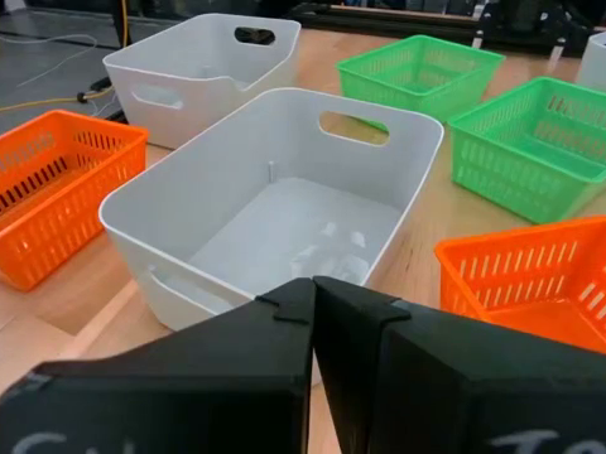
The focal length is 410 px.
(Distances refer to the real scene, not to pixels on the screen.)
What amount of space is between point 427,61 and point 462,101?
91mm

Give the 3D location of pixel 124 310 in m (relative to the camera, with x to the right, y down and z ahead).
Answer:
(-0.122, 0.057, 0.270)

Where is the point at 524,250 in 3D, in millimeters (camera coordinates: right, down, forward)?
(134, 14, 258)

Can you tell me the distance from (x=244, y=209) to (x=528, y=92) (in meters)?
0.307

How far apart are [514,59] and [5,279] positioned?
67.8cm

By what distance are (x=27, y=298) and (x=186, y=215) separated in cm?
12.8

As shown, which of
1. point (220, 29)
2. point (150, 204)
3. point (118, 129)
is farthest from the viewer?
point (220, 29)

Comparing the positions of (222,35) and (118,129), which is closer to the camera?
(118,129)

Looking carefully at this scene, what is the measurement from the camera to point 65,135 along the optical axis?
14.16 inches

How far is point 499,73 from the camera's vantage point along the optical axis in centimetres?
57.3

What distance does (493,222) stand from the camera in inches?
13.87

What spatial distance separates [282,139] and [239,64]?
21.9 centimetres

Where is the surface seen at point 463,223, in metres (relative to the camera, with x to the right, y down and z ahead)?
(0.133, -0.003, 0.350)

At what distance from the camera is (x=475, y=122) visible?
39.3 centimetres

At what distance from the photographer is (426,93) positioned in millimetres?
402

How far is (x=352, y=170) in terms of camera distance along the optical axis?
36.1 cm

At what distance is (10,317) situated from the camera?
261 millimetres

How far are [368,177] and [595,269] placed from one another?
0.558ft

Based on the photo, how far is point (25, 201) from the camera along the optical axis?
1.169 ft

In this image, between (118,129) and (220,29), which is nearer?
(118,129)

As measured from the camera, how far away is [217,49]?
0.532 metres

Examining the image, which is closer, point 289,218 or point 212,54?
point 289,218

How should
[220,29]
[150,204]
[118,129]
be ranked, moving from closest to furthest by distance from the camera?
1. [150,204]
2. [118,129]
3. [220,29]
